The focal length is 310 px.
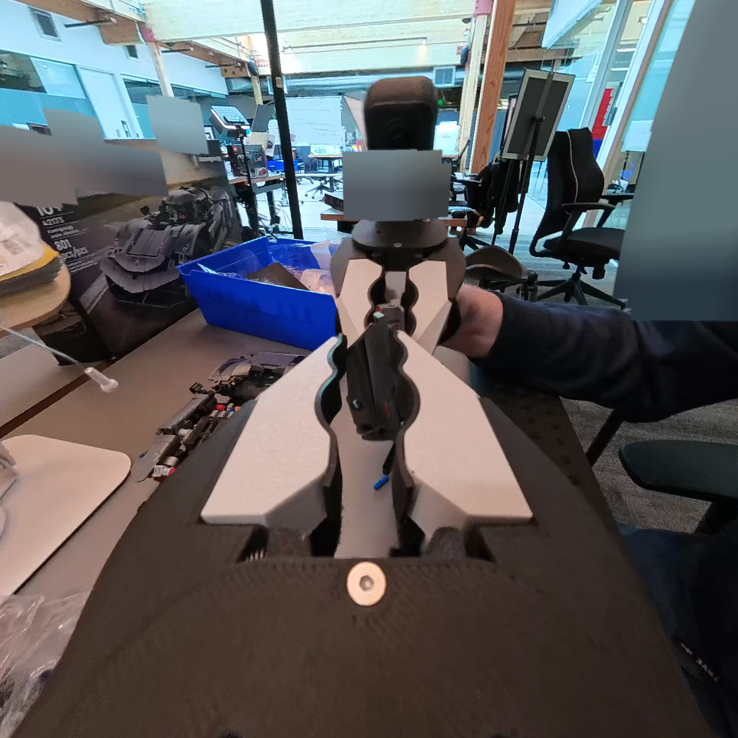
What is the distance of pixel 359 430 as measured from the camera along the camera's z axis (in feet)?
0.524

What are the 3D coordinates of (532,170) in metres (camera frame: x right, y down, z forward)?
(2.581, -3.133, 4.887)

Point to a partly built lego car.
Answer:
[207, 407]

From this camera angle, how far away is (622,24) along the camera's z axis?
3.296m

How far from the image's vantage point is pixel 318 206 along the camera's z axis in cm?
479.1

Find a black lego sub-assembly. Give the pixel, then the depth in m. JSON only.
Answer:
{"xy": [375, 391], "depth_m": 0.146}

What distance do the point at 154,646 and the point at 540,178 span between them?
6279mm

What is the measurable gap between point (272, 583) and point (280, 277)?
1.919ft

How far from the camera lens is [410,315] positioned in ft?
0.602

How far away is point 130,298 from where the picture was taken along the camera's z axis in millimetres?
465

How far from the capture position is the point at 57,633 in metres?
0.198

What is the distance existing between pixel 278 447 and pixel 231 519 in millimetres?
19

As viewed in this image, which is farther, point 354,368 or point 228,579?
point 354,368

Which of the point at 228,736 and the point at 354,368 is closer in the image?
the point at 228,736

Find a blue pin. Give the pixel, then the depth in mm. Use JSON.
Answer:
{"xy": [381, 482], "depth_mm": 280}

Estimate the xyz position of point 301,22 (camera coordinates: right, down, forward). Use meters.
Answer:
(-1.006, -5.197, 4.644)

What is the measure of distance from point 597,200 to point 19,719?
8.821 ft

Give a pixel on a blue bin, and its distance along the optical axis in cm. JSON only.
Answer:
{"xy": [259, 307], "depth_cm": 45.2}

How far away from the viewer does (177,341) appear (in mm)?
498

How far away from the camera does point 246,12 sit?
4.456m

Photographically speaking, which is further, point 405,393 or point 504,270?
point 504,270
